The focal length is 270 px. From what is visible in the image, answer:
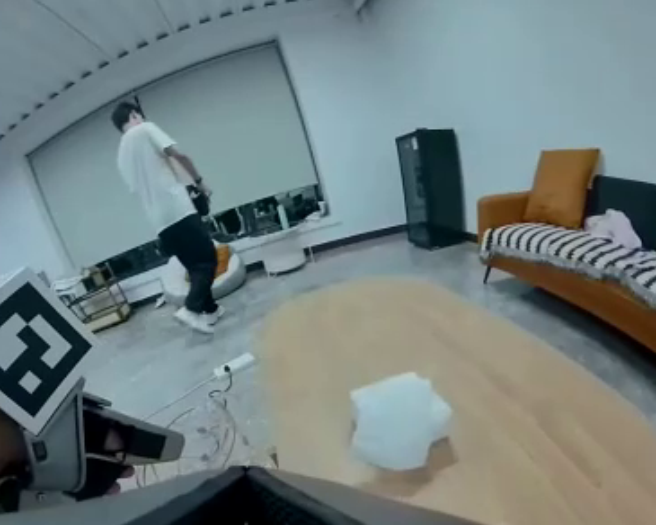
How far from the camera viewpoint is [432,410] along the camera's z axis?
0.905ft

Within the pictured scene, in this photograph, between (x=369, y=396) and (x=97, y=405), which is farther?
(x=369, y=396)

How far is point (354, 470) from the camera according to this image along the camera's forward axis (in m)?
0.26

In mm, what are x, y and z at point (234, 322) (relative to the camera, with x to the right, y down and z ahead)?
(-664, 421, 1840)

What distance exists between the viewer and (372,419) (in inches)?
10.64

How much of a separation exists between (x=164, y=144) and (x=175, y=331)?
4.606 feet

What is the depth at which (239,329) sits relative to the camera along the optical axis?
170.9cm

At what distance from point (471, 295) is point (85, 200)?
13.171ft

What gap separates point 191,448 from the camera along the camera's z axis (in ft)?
2.49

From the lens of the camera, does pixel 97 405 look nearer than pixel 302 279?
Yes

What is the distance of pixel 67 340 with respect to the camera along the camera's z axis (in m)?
0.09

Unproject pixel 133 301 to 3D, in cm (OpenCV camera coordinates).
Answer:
(-241.9, 38.3, 284.2)

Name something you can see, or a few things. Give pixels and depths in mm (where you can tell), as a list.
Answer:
- white shirt (159, 178): 1542 mm
- orange sofa (646, 315)

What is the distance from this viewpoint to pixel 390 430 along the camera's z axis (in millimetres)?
258

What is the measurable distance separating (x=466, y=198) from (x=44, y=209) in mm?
4744

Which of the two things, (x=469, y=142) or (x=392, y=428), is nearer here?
(x=392, y=428)

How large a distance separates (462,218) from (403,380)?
264.9 centimetres

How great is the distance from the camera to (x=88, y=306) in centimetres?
243.4
